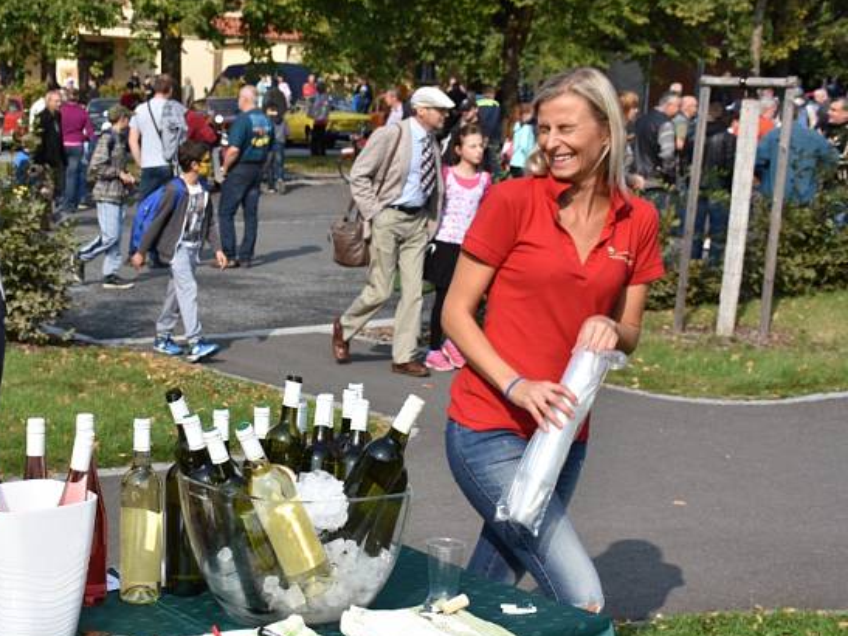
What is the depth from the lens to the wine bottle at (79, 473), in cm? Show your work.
Edge pixels: (88, 431), (69, 505)
True size across the line of sight ≈ 16.1 cm
Apparent size = sqrt((88 - 69)^2 + (505 - 431)^2) = 76 px
Focal length ≈ 1410 px
Distance = focal length * true size / apparent size = 1410 * 16.1 / 76 = 298.7 cm
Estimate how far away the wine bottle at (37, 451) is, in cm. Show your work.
Edge pixels: (35, 416), (35, 479)
True size across the line of sight ≈ 14.0 cm
Apparent size = 479 - 416 = 63 px
Distance = focal length * true size / apparent size = 1410 * 14.0 / 63 = 313.3 cm
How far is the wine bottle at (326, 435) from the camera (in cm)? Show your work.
Edge pixels: (330, 393), (324, 471)
True size across the line of sight ≈ 18.7 cm
Apparent size = sqrt((330 - 324)^2 + (471 - 393)^2) = 78 px
Distance = focal length * true size / apparent size = 1410 * 18.7 / 78 = 338.0 cm
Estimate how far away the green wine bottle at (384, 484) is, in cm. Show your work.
Edge pixels: (410, 394), (368, 555)
True size across the line of sight ≈ 38.2 cm
Apparent size = sqrt((410 - 368)^2 + (555 - 394)^2) = 166 px
Distance = focal length * true size / apparent size = 1410 * 38.2 / 166 = 324.5 cm
